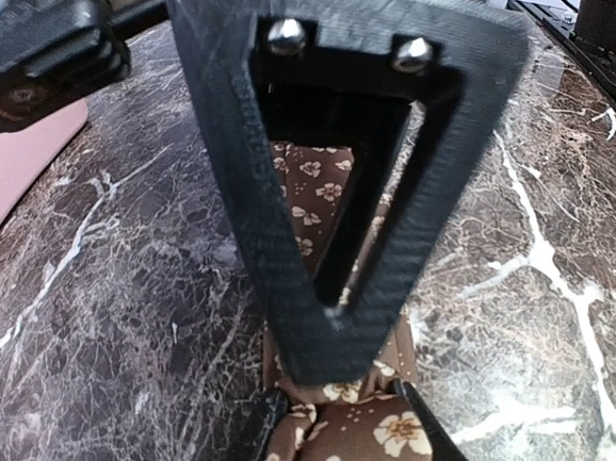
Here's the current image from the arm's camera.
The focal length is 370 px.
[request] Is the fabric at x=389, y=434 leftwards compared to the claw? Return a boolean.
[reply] false
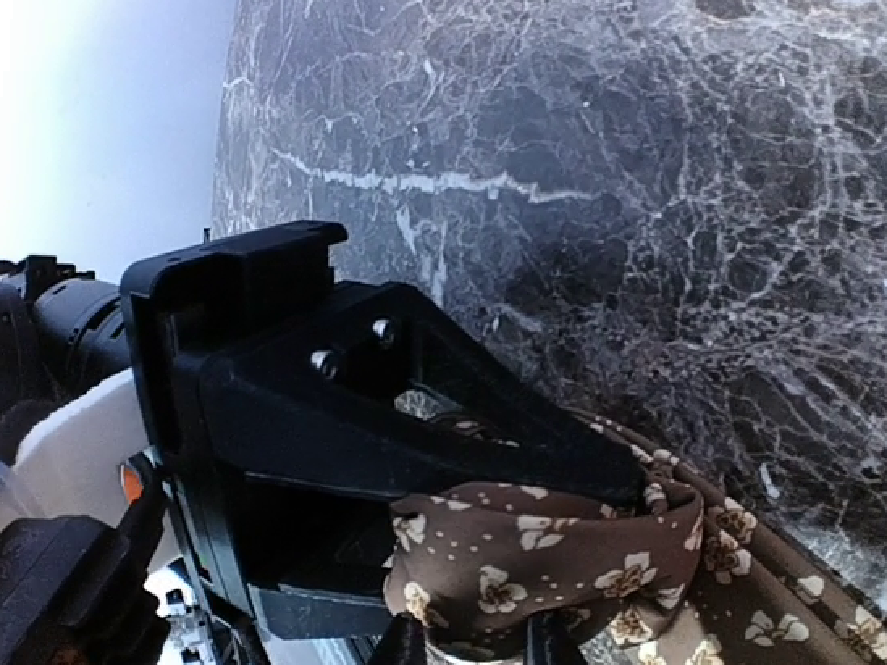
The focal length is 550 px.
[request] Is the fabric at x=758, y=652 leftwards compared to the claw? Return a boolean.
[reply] false
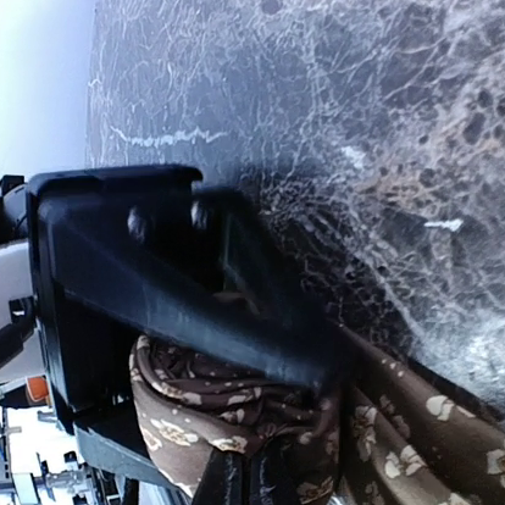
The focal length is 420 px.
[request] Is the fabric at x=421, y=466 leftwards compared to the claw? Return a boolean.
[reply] false
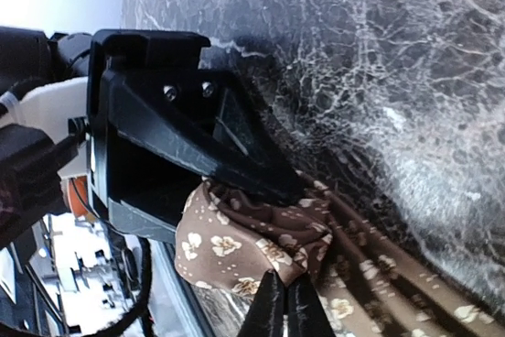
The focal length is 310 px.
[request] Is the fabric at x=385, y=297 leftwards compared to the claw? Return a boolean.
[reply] false
